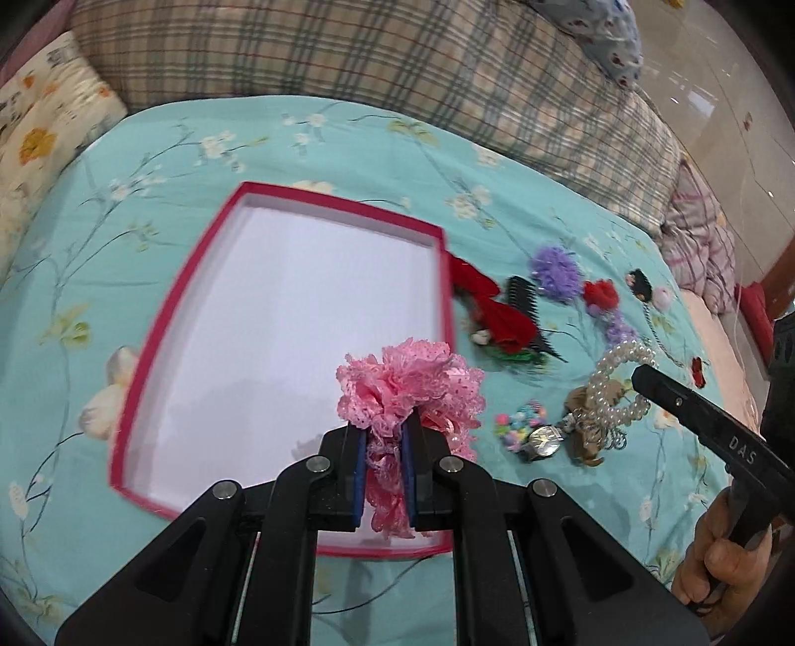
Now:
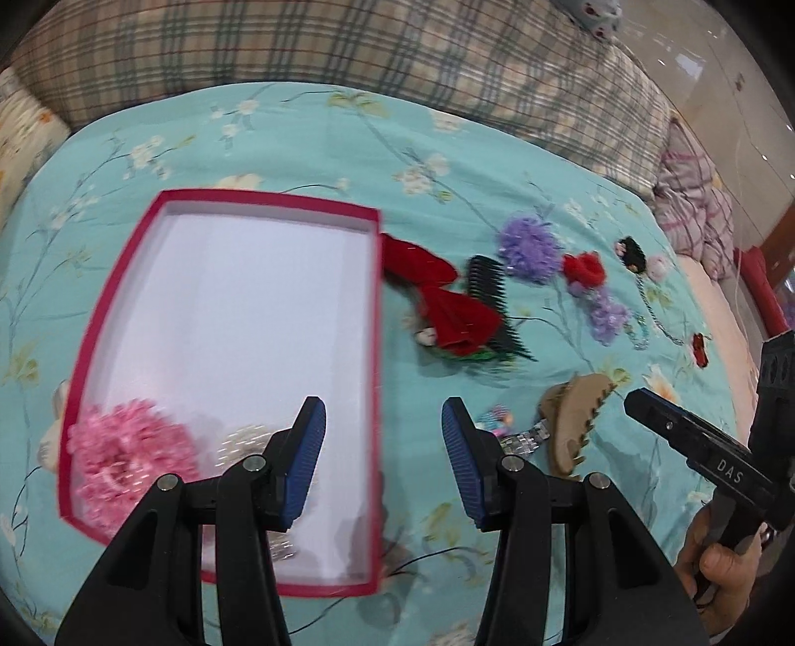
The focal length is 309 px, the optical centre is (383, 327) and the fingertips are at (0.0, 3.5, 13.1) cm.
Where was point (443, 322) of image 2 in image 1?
[498, 325]
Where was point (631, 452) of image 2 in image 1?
[639, 448]
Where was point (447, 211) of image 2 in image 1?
[490, 236]
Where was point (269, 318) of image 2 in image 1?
[347, 309]
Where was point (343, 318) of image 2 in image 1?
[413, 316]
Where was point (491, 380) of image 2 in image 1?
[528, 380]
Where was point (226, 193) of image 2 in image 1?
[306, 194]
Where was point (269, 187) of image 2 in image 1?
[343, 195]
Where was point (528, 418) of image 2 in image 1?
[558, 412]
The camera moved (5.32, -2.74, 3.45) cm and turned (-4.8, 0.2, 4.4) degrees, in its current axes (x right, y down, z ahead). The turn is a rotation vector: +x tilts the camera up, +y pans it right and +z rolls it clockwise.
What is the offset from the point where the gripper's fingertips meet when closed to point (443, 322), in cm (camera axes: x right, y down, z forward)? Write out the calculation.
Same point in image 1: (498, 325)
Lens distortion: too large to triangulate
Depth ≈ 21.4 cm
Right of the camera = (x - centre x) × depth / focal length = (443 - 383) × 21.4 / 309 = 4.2 cm
Down from the camera = (y - centre y) × depth / focal length = (322 - 327) × 21.4 / 309 = -0.3 cm
Offset = (right, down, depth) - fingertips = (4.2, -0.3, 21.4) - (0.0, 3.5, 13.1) = (4.2, -3.8, 8.3) cm
If I closed now, would that point be between the fingertips? no
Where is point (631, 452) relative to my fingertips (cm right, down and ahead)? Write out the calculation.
Same point in image 1: (639, 448)
Lens distortion: large, but it mostly cancels out here
Corrected for the turn = (639, 448) rotated by (4.8, -0.2, -4.4) degrees = (638, 400)
Parallax in y = 400 - 452 = -52 px
Pixels from centre = 400 - 327 = 73 px
Depth = (focal length × move down - pixels from centre × move ahead) / parallax = (309 × (-2.74) - 73 × 3.45) / (-52) = (-846.66 - 251.85) / (-52) = -1098.51 / (-52) = 21.1 cm
Right of the camera ≈ 24.5 cm
Down from the camera ≈ 12.4 cm
Offset = (right, down, depth) - fingertips = (24.5, 12.4, 21.1) - (0.0, 3.5, 13.1) = (24.5, 8.9, 8.0) cm
If I closed now, would that point be between the fingertips? no
